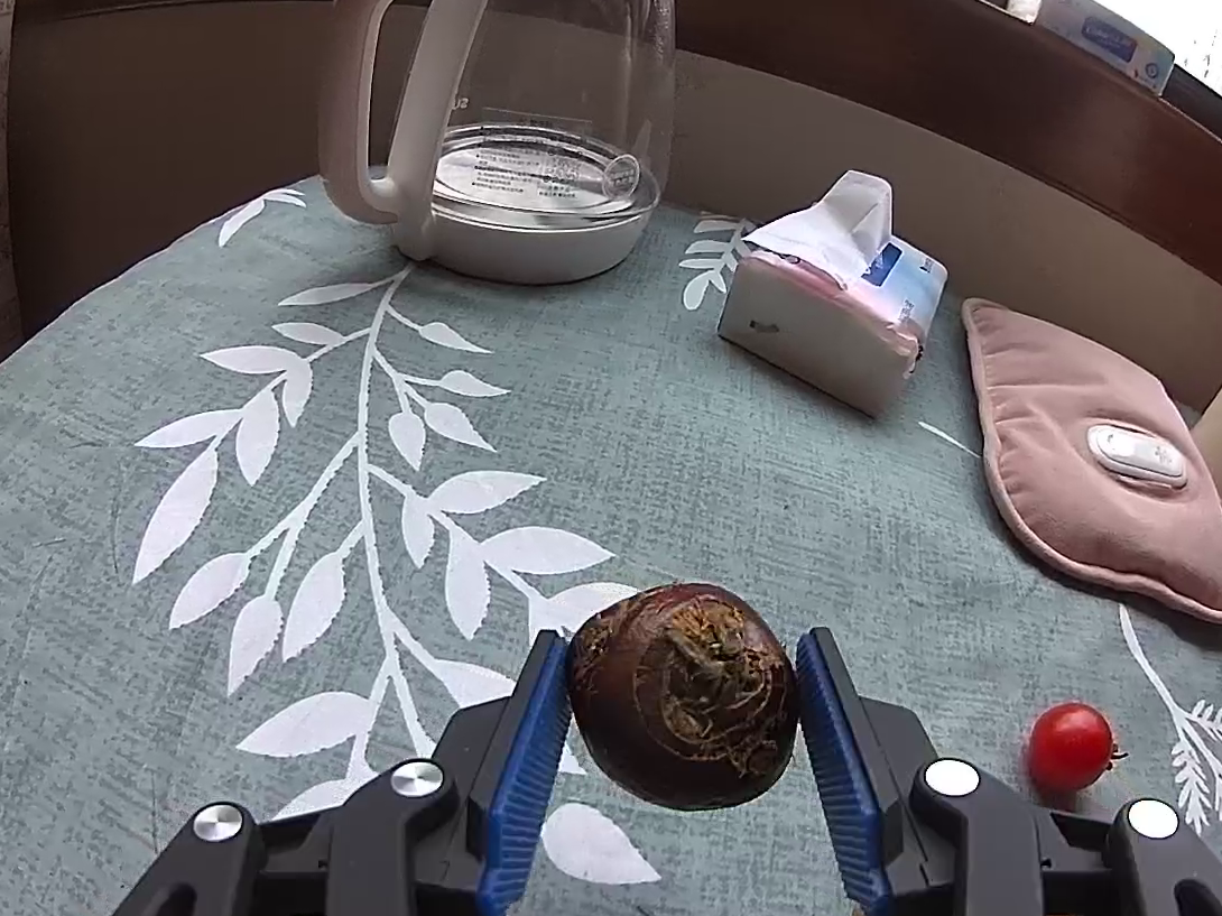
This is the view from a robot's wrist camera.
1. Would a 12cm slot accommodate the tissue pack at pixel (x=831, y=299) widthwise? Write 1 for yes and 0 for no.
1
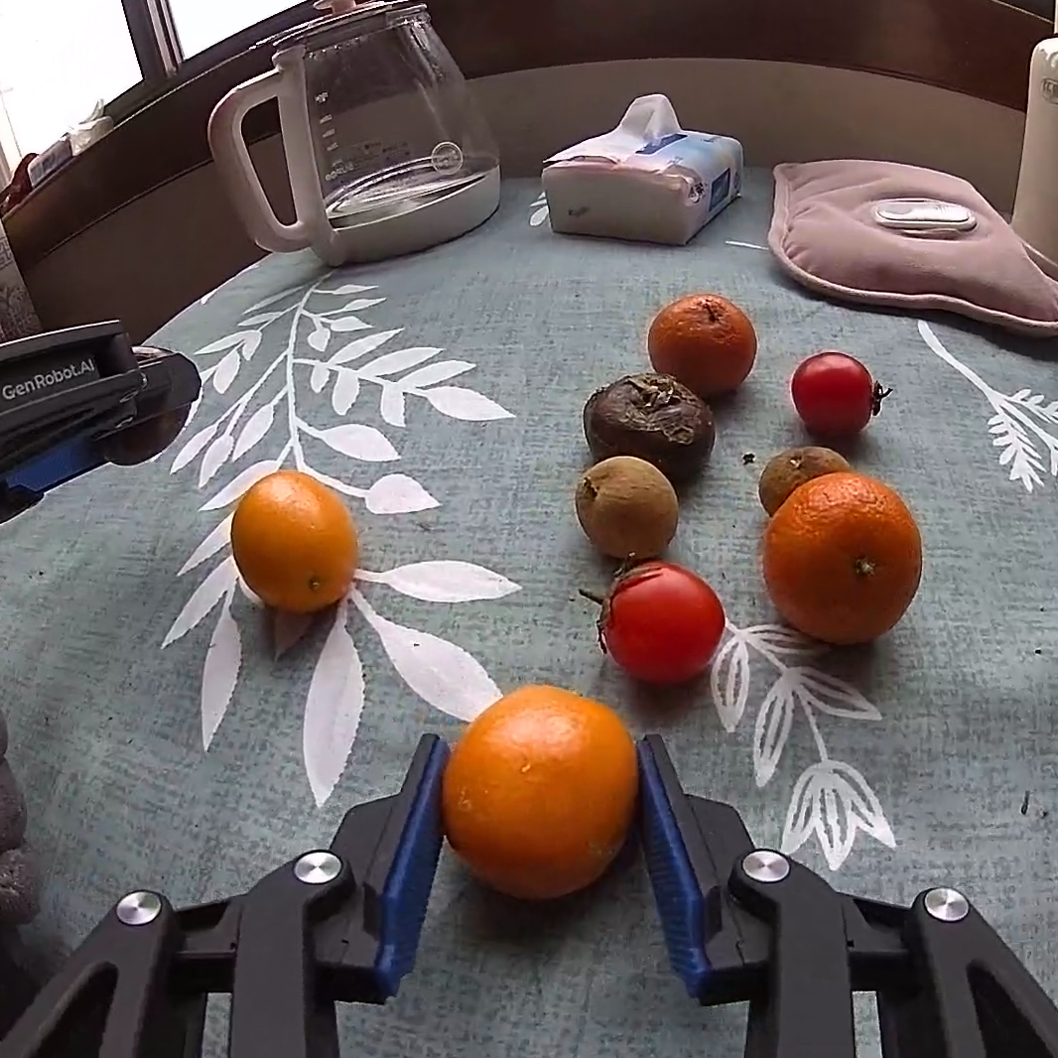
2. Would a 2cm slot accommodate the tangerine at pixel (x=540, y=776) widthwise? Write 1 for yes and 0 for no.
0
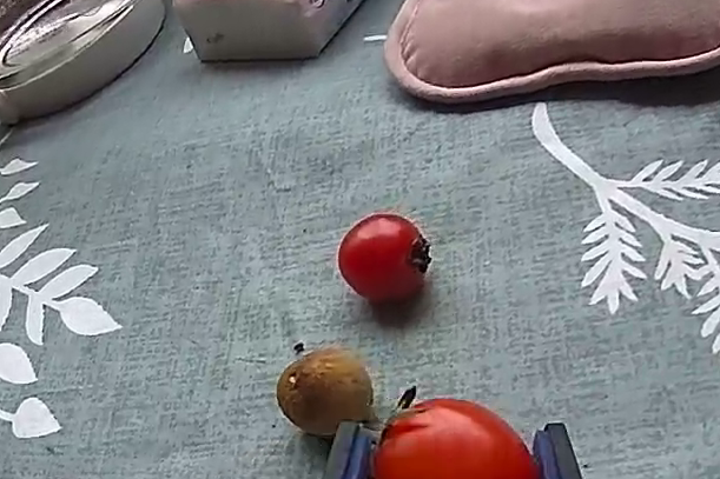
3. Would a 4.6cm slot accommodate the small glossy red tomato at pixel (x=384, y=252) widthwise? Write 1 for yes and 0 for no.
1
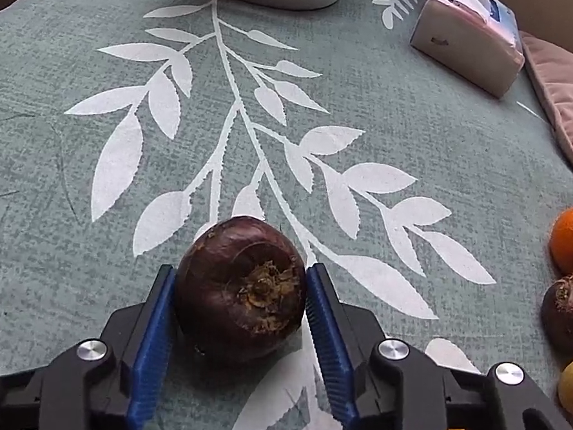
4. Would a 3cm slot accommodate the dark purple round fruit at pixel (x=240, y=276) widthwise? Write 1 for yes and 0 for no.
0
